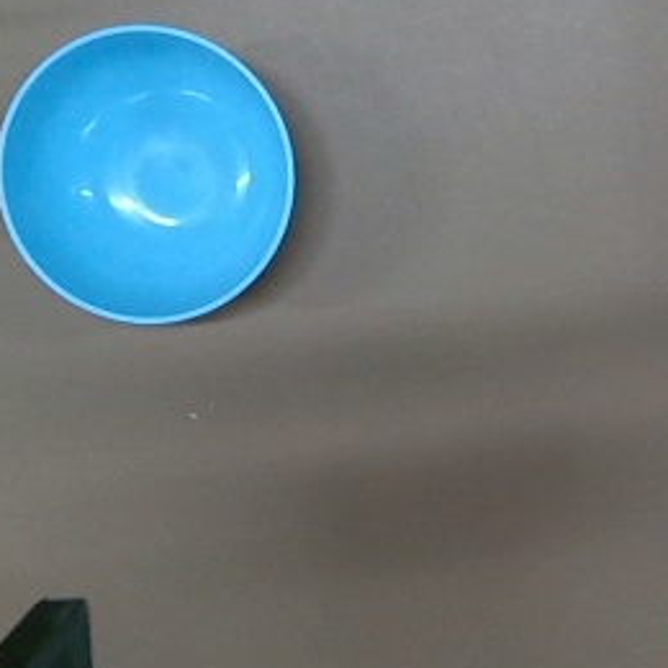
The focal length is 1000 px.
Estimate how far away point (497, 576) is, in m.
0.521
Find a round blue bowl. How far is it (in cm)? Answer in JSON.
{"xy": [147, 173], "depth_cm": 48.6}
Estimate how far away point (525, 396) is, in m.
0.512
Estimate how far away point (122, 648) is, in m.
0.523
